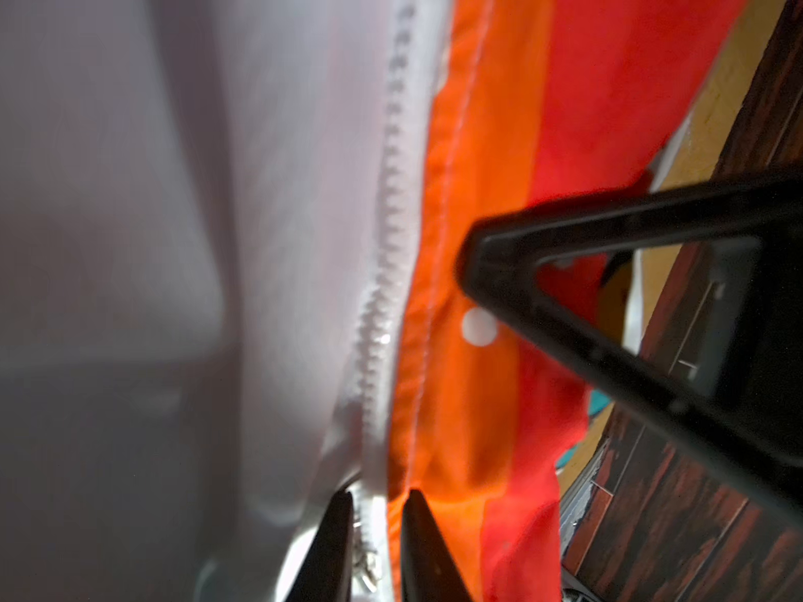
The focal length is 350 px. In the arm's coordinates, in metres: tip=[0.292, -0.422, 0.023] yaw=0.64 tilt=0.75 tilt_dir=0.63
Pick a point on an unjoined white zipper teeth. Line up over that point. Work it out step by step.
Unjoined white zipper teeth: pixel (419, 29)
Going straight down, the gripper lands at: (372, 515)
Gap right in the image: about 0.007 m
Gap up in the image: about 0.100 m
Image right, in the arm's axes = (cos(yaw), sin(yaw)) = (cos(0.64), sin(0.64)) = (0.802, 0.597)
Image up, in the arm's axes = (-sin(yaw), cos(yaw)) = (-0.597, 0.802)
Move = gap right * image right + gap up * image up = 0.007 * (0.802, 0.597) + 0.100 * (-0.597, 0.802) = (-0.054, 0.084) m
New position = tip + move = (0.292, -0.422) + (-0.054, 0.084) = (0.238, -0.338) m
Length of the move = sqrt((-0.054)^2 + 0.084^2) = 0.100 m
Lined up before the move (within 0.02 m)? 0.100 >= 0.02, so no
